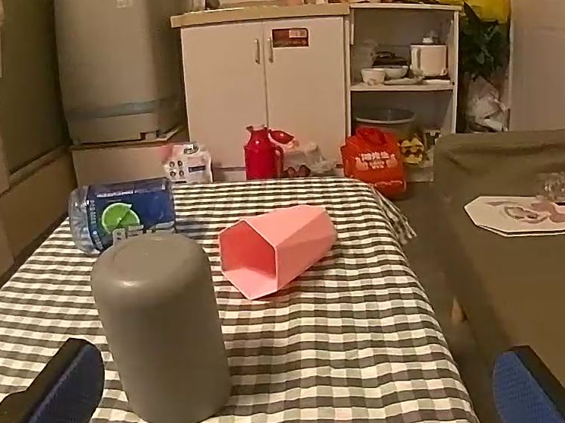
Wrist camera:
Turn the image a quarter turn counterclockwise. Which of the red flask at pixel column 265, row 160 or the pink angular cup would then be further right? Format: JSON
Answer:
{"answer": "the pink angular cup"}
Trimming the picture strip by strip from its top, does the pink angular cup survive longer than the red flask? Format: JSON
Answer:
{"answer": "yes"}
